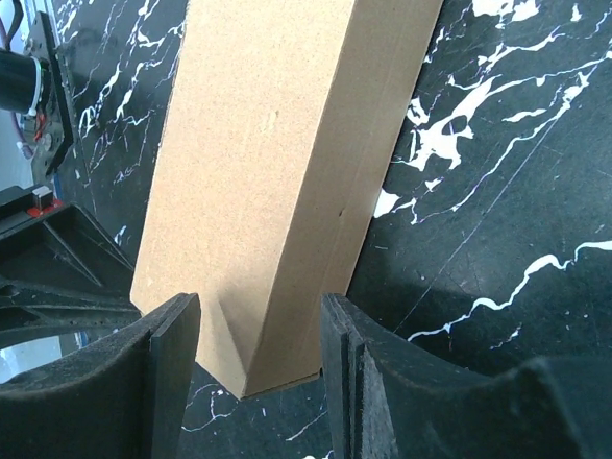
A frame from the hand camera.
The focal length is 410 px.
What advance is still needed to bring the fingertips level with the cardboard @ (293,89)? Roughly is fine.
2 inches

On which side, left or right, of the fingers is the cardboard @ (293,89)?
Right

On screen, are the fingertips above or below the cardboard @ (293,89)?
Below

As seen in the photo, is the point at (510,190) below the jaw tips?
No

